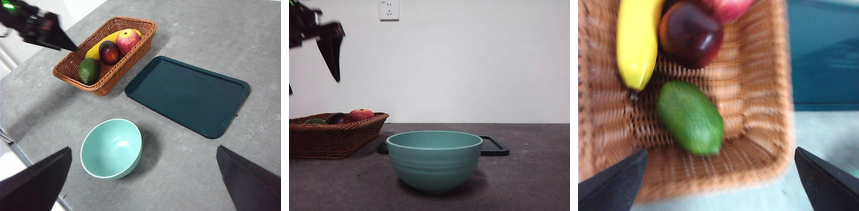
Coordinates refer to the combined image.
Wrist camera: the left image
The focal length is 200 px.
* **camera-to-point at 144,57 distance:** 23.4 inches
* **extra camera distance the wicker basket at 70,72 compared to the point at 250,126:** 8.1 inches
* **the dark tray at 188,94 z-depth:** 18.4 inches
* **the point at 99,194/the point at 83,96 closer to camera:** the point at 99,194
